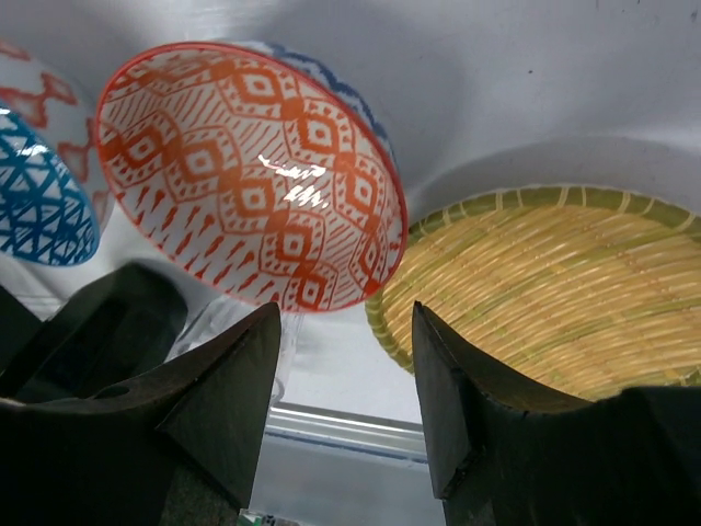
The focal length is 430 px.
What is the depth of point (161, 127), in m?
0.167
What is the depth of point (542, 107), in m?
0.160
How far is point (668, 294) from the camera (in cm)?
19.1
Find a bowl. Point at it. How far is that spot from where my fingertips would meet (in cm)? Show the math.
Where the fingertips would meet: pixel (343, 314), depth ≈ 14.9 cm
Bowl: pixel (237, 161), depth ≈ 19.0 cm
Ahead = object depth - fingertip depth = 19.0 - 14.9 = 4.1 cm
Right of the fingertips ≈ -4.9 cm
Down from the fingertips ≈ -6.2 cm
Distance = sqrt(ahead^2 + right^2 + down^2) = sqrt(4.1^2 + (-4.9)^2 + (-6.2)^2) = 8.9 cm
